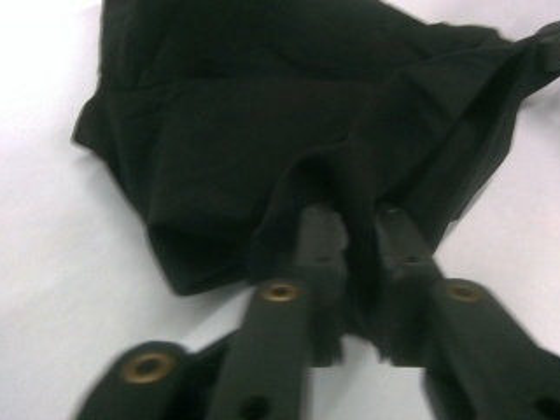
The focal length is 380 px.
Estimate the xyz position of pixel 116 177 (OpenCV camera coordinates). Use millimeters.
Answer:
(-70, -14, 169)

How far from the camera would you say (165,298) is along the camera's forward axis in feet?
0.499

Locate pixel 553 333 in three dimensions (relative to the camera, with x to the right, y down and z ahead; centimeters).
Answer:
(13.9, 6.3, 18.0)

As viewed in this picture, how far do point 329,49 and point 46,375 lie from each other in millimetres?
194

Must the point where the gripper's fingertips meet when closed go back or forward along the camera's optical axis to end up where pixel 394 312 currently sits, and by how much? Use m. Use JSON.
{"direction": "back", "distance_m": 0.037}

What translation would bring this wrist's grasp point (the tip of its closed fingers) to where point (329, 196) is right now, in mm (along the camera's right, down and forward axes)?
(-5, -10, 2)

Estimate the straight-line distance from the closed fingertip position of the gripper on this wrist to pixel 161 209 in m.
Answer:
0.065

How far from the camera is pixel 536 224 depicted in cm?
21.5

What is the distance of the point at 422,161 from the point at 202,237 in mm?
90

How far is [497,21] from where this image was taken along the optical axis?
324 mm

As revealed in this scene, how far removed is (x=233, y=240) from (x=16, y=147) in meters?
0.108

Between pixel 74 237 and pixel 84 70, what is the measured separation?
3.64 inches

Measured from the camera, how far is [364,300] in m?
0.091

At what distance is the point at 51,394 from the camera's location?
0.426ft

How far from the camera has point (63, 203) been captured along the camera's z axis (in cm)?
16.3

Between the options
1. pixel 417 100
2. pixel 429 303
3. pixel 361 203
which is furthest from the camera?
pixel 417 100

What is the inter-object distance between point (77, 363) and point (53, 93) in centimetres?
12.6

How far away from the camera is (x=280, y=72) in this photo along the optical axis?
19.6cm

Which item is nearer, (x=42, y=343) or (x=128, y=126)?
(x=42, y=343)

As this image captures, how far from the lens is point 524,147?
24.6 centimetres

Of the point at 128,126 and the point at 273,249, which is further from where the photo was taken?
the point at 128,126

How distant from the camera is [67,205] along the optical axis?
0.162 metres

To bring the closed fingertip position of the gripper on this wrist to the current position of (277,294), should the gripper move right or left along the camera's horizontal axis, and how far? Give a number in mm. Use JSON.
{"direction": "left", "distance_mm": 21}

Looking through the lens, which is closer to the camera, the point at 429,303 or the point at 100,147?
the point at 429,303

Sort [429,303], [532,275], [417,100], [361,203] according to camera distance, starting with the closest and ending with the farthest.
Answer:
[429,303]
[361,203]
[417,100]
[532,275]

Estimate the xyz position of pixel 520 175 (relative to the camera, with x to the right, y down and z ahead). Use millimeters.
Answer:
(156, -22, 232)

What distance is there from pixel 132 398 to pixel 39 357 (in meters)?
0.104
